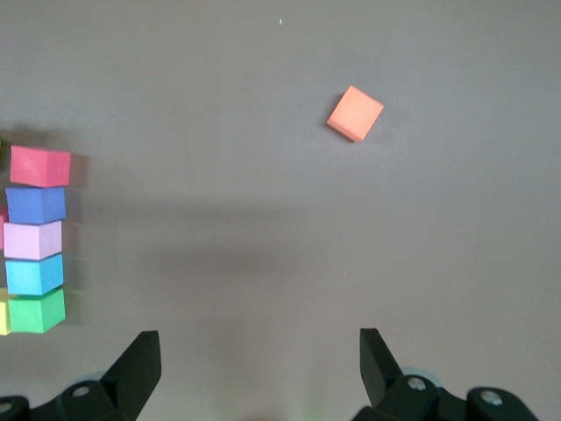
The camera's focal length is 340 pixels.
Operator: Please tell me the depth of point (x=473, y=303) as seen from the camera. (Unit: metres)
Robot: 0.624 metres
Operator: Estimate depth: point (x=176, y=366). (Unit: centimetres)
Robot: 67.0 centimetres
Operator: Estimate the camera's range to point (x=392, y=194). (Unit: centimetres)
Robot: 60.1 centimetres
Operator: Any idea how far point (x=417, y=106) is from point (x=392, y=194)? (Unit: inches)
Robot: 6.1 inches
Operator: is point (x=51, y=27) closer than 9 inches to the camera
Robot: no
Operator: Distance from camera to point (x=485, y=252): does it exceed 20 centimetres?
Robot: yes
